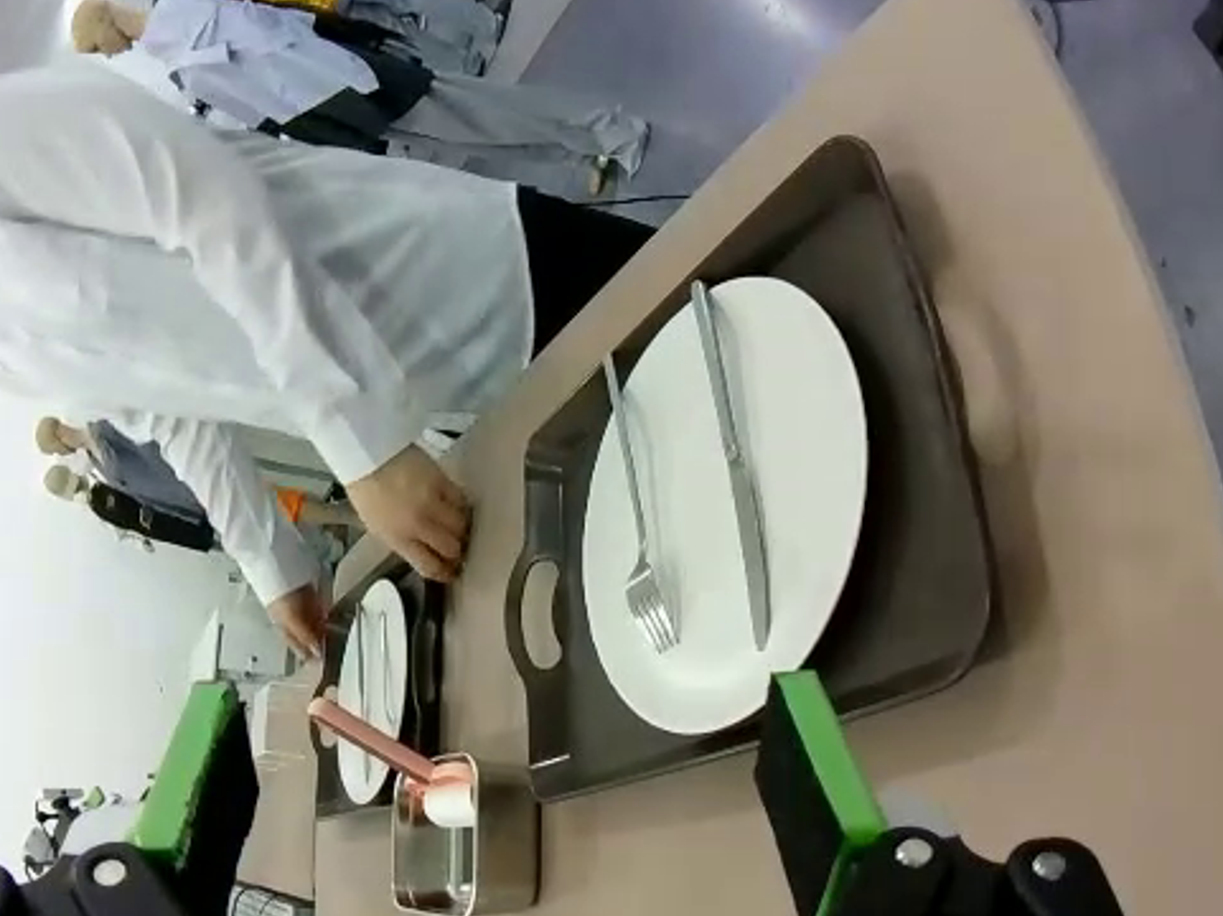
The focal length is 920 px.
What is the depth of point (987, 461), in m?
0.36
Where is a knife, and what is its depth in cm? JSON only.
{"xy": [743, 497], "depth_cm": 48.4}
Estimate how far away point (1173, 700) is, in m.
0.26
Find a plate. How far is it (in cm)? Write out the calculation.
Pixel: (794, 388)
Endpoints: (687, 734), (763, 277)
Span in pixels = √((763 - 687)² + (734 - 277)²) = 463 px
Actual span ≈ 25.5 cm
Distance from the camera = focal length × actual span / span in pixels = 920 × 25.5 / 463 = 50.7 cm
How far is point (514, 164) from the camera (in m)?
2.85
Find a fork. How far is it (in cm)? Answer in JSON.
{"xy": [642, 591], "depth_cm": 54.6}
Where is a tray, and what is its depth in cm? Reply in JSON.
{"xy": [908, 624], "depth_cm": 37.9}
